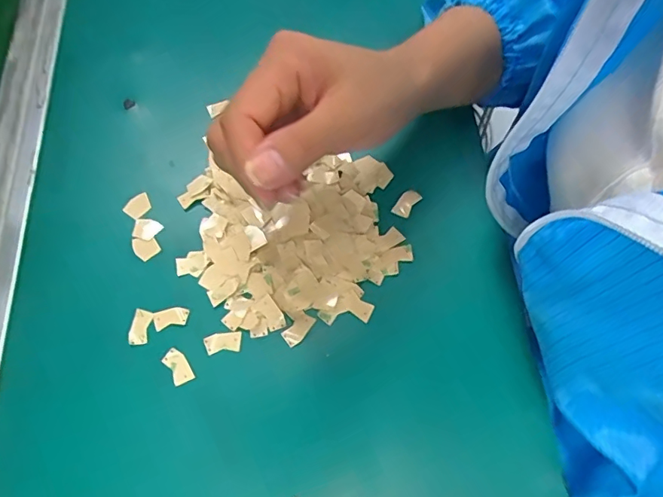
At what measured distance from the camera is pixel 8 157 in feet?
1.105

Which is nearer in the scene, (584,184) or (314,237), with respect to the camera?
(584,184)

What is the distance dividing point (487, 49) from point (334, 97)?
13.3 centimetres

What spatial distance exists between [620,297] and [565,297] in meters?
0.029

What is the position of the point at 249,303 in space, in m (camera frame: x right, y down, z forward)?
(-0.048, 0.032, 0.290)

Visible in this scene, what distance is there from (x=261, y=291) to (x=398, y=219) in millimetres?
97

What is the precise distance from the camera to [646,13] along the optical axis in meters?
0.180

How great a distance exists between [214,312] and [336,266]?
0.252 ft

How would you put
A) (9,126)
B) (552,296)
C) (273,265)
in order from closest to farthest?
(552,296) < (273,265) < (9,126)

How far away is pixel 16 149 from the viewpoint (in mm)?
337

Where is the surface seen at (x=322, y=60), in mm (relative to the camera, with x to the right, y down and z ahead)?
(-4, -85, 224)

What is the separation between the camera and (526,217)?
301 millimetres

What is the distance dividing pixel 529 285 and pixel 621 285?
0.181 feet

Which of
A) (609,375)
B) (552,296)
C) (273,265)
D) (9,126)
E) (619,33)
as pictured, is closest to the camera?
(619,33)

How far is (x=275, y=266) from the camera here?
0.296 m

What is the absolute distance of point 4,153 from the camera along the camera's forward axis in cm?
33.6

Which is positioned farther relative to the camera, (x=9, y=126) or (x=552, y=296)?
(x=9, y=126)

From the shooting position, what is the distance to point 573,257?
21.4 centimetres

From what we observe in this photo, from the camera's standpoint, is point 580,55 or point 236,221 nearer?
point 580,55

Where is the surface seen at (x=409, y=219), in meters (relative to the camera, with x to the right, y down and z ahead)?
(0.049, -0.018, 0.314)

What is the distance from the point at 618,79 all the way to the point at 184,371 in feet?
0.842

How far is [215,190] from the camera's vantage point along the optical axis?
1.035 ft

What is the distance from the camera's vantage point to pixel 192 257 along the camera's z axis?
0.304 m
